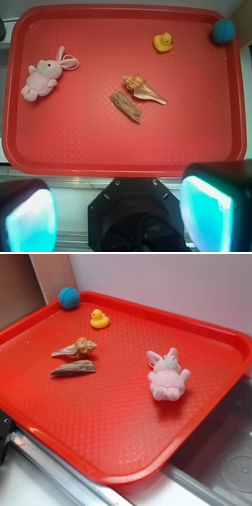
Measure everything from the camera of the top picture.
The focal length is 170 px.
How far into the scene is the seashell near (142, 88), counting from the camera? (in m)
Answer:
0.273 metres
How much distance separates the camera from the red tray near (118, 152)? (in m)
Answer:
0.286 metres
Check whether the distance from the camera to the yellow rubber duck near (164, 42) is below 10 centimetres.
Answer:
No
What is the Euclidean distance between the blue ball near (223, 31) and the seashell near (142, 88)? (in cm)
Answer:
18.1 centimetres
